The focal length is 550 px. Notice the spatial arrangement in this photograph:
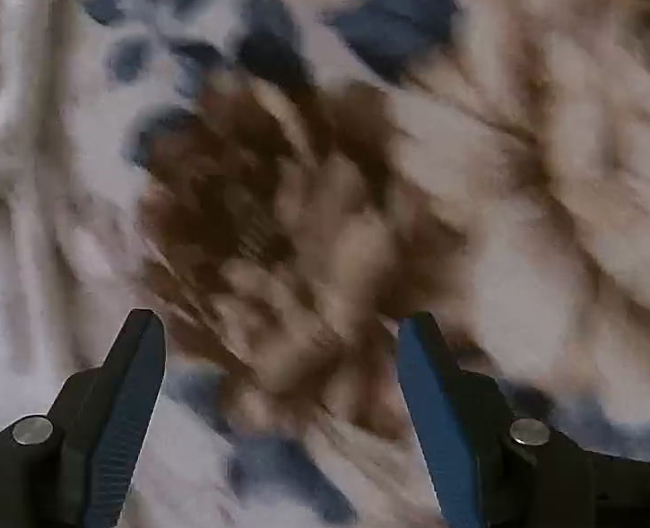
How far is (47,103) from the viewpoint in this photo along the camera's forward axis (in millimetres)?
236

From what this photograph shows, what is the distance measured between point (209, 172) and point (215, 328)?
6.9 cm

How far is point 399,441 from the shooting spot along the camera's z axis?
22.7 centimetres

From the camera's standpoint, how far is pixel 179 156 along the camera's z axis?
0.736 ft

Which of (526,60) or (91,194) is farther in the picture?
(91,194)

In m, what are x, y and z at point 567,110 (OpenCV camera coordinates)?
(0.090, -0.053, 0.181)

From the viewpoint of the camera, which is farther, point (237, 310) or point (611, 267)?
point (237, 310)

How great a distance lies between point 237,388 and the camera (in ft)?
0.80

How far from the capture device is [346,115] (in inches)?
8.01

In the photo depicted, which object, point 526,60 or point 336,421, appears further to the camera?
point 336,421

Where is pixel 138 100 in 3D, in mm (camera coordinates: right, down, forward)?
(-82, -70, 222)

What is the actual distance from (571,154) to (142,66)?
0.594ft

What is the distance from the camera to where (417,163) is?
20.0cm

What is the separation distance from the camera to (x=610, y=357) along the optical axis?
0.637 feet

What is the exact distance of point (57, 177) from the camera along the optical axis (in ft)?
0.80

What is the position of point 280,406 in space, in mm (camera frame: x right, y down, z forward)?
(-19, 64, 239)

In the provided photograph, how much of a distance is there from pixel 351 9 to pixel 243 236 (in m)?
0.10

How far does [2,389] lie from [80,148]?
153 mm

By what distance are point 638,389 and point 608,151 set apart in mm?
96

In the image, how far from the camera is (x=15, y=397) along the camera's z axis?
27.1cm
